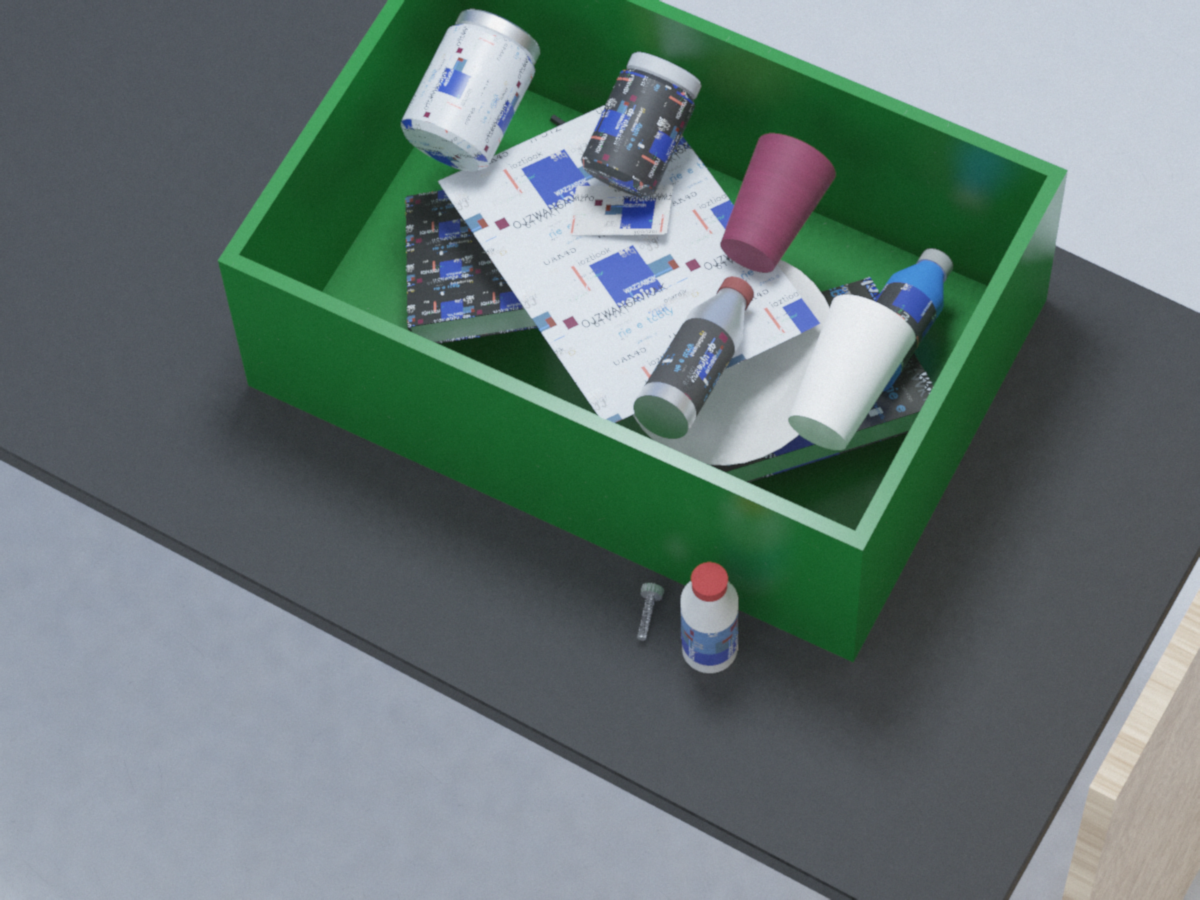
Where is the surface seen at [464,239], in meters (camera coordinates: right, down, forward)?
(-0.120, -0.187, 3.183)

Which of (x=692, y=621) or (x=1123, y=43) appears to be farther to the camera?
(x=1123, y=43)

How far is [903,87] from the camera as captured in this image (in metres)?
4.163

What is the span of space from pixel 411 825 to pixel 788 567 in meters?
0.913

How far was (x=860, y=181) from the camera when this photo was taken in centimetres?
318.7

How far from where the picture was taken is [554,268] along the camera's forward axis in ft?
10.124

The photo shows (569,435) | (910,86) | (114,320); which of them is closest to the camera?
(569,435)

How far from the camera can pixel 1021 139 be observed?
4125 mm

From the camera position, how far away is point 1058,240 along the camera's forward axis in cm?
406.2

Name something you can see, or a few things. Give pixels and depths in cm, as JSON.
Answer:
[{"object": "cup", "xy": [848, 370], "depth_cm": 297.4}]

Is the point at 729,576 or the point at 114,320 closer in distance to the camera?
the point at 729,576

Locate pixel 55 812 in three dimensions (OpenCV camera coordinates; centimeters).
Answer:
(-57.3, 38.2, 377.6)

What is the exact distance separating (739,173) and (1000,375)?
316 mm

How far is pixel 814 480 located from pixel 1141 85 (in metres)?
1.188

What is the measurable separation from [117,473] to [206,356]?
138mm

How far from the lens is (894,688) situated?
3056 mm

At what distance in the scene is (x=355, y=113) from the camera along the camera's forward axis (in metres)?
3.135

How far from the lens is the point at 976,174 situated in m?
3.083
